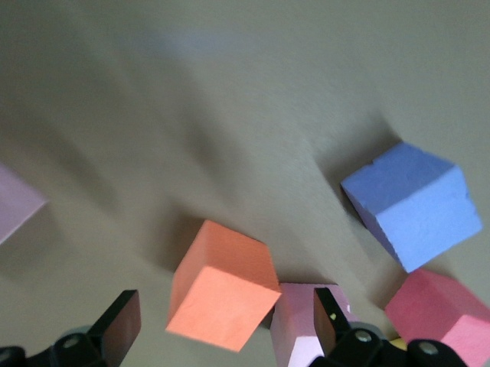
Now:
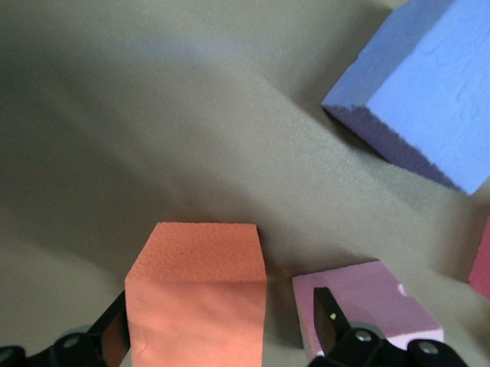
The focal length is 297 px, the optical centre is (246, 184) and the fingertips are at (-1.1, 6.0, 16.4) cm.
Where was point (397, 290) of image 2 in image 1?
[346, 309]
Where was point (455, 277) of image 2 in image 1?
[377, 305]
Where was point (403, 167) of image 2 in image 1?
[374, 237]
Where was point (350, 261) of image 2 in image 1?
[320, 281]
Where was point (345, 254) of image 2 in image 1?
[318, 276]
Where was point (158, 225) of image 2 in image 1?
[206, 221]
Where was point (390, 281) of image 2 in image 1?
[343, 302]
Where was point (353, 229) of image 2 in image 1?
[329, 262]
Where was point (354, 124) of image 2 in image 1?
[359, 209]
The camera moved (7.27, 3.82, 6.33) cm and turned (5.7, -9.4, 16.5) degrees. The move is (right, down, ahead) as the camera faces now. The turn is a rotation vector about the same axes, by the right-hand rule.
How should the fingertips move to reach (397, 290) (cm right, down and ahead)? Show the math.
Same point in image 1: (346, 309)
Lens distortion: small
Without the rotation = (346, 309) rotated by (-5.7, 9.4, -16.5) degrees = (451, 311)
Shift in x = 451 − 397 = 54 px
Pixels from centre = 451 − 246 = 205 px
Depth = (focal length × move right − pixels from centre × move ahead) ÷ shift = (297 × 7.27 − 205 × 6.33) ÷ 54 = (2159.19 − 1297.65) ÷ 54 = 861.54 ÷ 54 = 16.0 cm
Right of the camera ≈ 8.3 cm
Down from the camera ≈ 5.8 cm
Offset = (right, down, depth) − fingertips = (8.3, 5.8, 16.0) − (-1.1, 6.0, 16.4) = (9.4, -0.2, -0.4) cm
Between the fingers? no
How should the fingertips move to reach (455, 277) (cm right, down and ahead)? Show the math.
Same point in image 1: (377, 305)
Lens distortion: small
Without the rotation = (377, 305) rotated by (-5.7, 9.4, -16.5) degrees = (487, 299)
Shift in x = 487 − 455 = 32 px
Pixels from centre = 487 − 246 = 241 px
Depth = (focal length × move right − pixels from centre × move ahead) ÷ shift = (297 × 7.27 − 241 × 6.33) ÷ 32 = (2159.19 − 1525.53) ÷ 32 = 633.66 ÷ 32 = 19.8 cm
Right of the camera ≈ 14.1 cm
Down from the camera ≈ 6.3 cm
Offset = (right, down, depth) − fingertips = (14.1, 6.3, 19.8) − (-1.1, 6.0, 16.4) = (15.2, 0.3, 3.4) cm
Between the fingers? no
